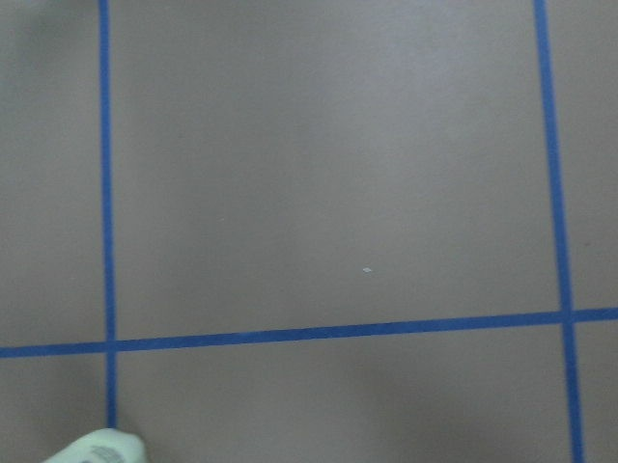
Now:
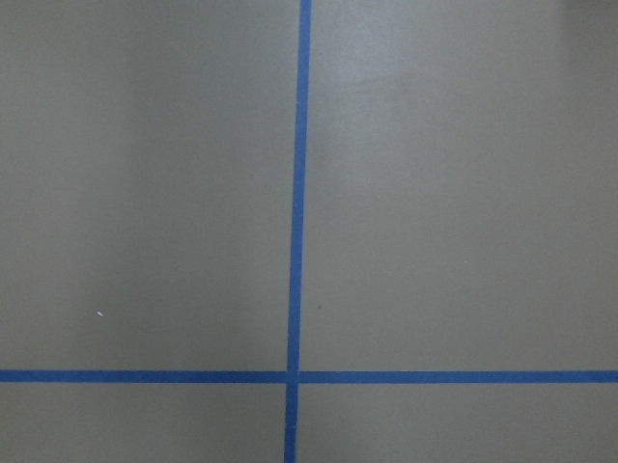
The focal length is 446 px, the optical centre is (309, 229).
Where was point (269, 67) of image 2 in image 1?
out of view
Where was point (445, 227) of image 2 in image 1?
out of view
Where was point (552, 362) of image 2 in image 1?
out of view
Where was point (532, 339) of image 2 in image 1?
out of view
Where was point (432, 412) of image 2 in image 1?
out of view
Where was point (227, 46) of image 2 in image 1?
out of view
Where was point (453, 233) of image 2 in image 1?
out of view
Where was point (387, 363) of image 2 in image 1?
out of view
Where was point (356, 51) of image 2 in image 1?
out of view
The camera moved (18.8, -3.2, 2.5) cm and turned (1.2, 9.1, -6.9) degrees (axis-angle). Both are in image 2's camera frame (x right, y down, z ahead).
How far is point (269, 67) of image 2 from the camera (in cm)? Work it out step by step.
Match in image 1: out of view, so can't triangulate
Estimated depth ≈ 39.5 cm
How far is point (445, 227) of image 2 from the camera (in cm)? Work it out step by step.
Match in image 1: out of view, so can't triangulate
Estimated depth ≈ 38.6 cm
